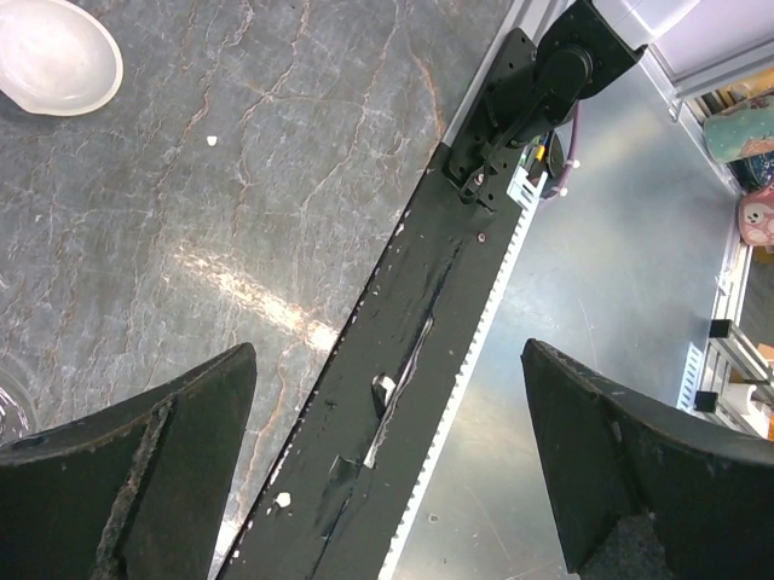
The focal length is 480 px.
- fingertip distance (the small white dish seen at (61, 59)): 26.3 centimeters
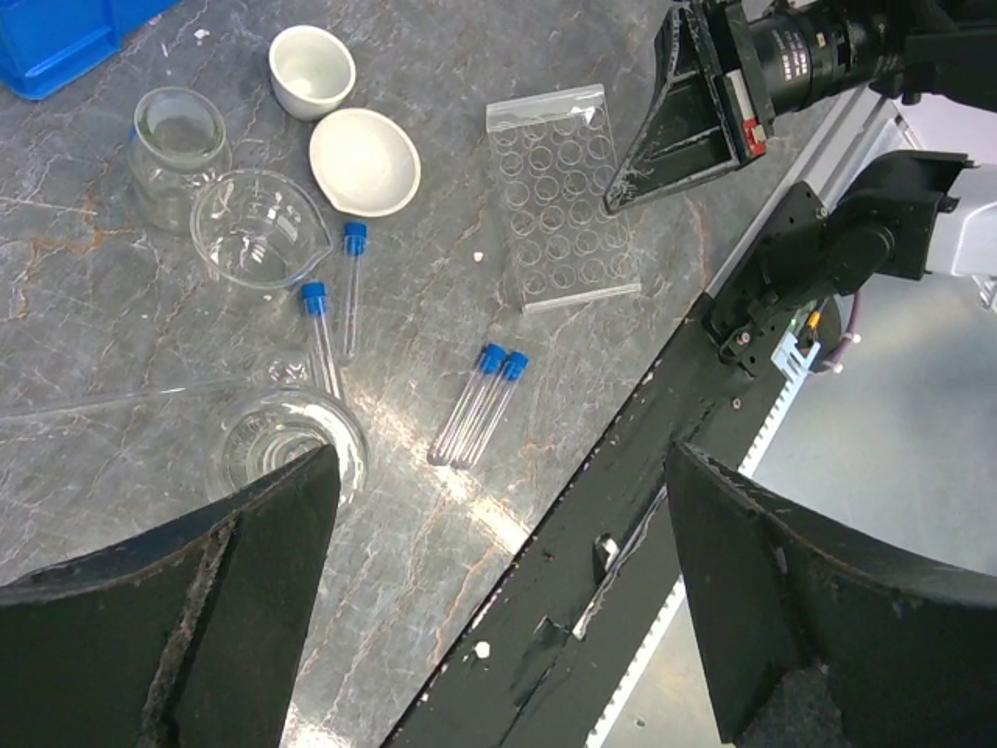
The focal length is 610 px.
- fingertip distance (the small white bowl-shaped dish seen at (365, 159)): 27.4 centimeters
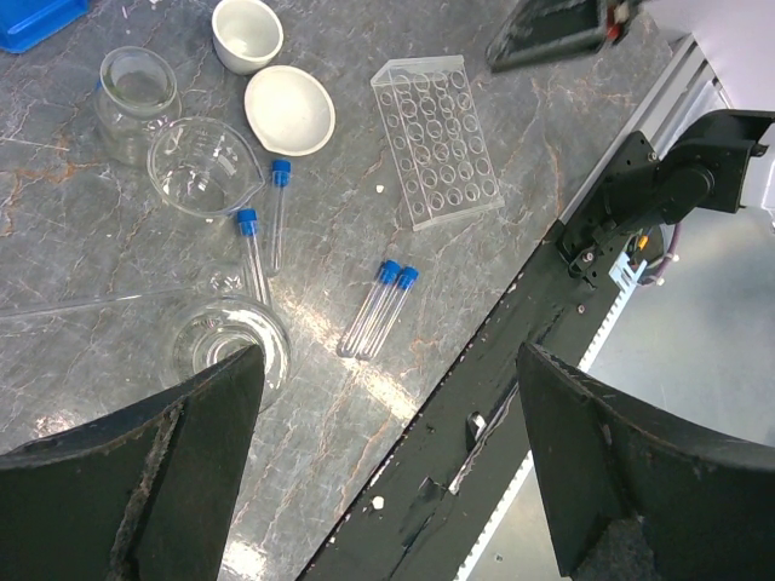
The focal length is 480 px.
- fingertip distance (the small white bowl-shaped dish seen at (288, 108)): 25.9 centimeters
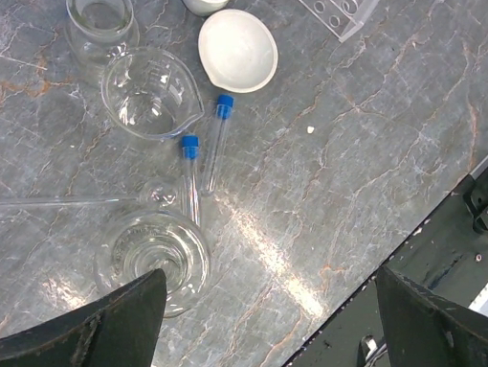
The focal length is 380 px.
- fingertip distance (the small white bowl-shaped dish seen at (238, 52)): 22.9 centimeters
